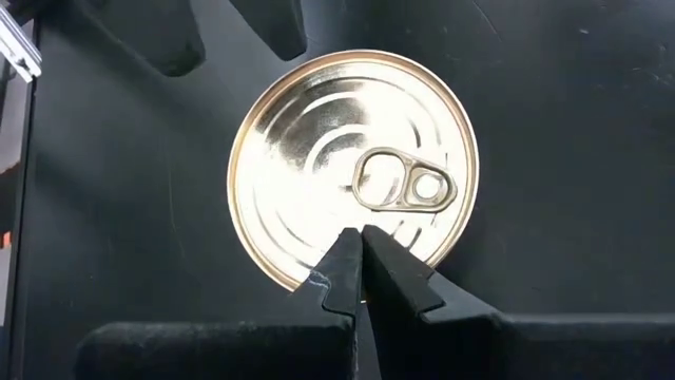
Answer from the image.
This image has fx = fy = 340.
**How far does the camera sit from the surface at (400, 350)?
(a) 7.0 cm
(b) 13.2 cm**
(a)

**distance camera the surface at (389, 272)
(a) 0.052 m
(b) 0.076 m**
(b)

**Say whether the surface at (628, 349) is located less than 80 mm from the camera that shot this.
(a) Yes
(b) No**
(a)

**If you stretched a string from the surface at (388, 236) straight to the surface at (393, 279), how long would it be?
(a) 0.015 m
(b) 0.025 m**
(b)

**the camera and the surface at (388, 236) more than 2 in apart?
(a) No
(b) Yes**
(b)

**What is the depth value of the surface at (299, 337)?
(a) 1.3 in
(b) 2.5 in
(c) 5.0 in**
(a)

